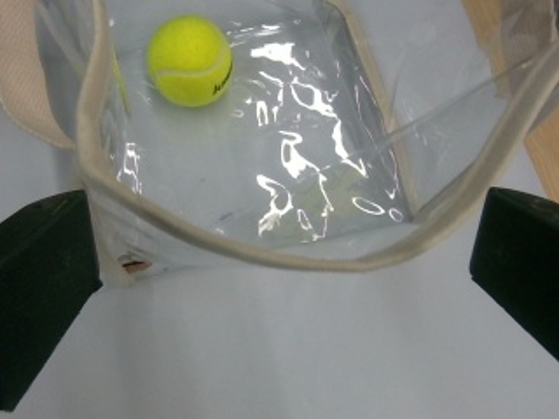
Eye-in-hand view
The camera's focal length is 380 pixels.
nearer of point x=205, y=191 and point x=95, y=269 = point x=95, y=269
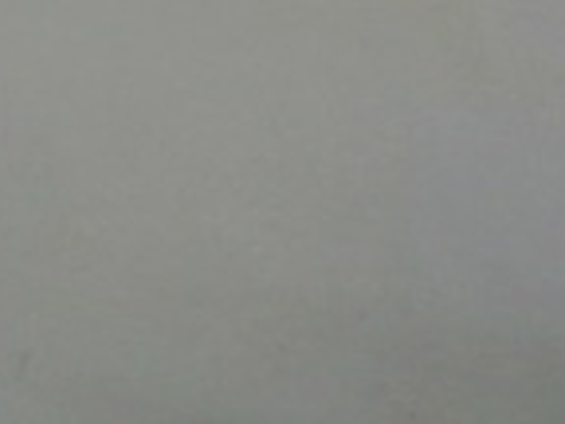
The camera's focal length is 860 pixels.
nearer of point x=25, y=422 and point x=386, y=139 = point x=25, y=422
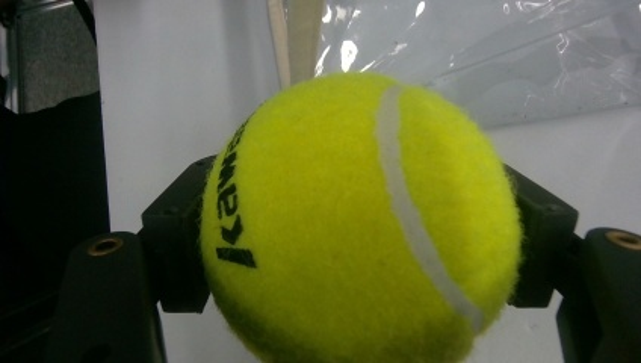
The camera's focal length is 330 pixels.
nearer of point x=179, y=109 and point x=94, y=58 = point x=179, y=109
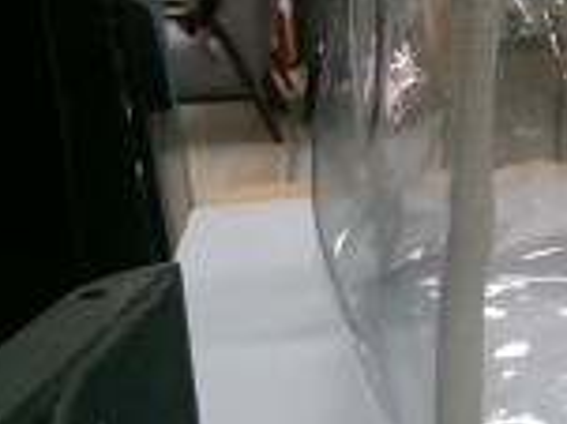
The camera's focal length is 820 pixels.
nearer of point x=388, y=380 and point x=550, y=24 = point x=388, y=380
